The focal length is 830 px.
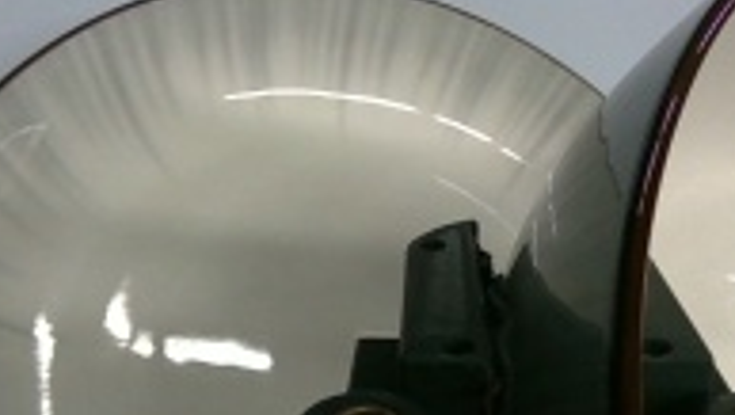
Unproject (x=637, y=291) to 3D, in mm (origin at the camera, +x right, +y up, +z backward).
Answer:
(26, -8, -76)

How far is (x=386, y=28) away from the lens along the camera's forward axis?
0.20m

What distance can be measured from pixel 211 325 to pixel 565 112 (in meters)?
0.10

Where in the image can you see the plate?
(211, 245)

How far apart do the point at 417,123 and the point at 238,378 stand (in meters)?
0.08

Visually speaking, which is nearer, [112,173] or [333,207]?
[112,173]

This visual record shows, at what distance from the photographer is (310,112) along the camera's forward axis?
0.669 ft

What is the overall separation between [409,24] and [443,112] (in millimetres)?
23

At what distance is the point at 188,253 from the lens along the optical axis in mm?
181

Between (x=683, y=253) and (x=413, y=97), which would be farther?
(x=413, y=97)

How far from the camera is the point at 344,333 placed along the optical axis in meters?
0.19

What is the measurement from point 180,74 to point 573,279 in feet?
0.41

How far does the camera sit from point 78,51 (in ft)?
0.55

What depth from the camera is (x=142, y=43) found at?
7.05 inches

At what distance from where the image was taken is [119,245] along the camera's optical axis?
17.5cm

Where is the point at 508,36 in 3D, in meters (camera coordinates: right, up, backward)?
(0.036, 0.043, -0.208)

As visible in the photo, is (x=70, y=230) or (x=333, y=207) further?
(x=333, y=207)

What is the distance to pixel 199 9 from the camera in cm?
18.6
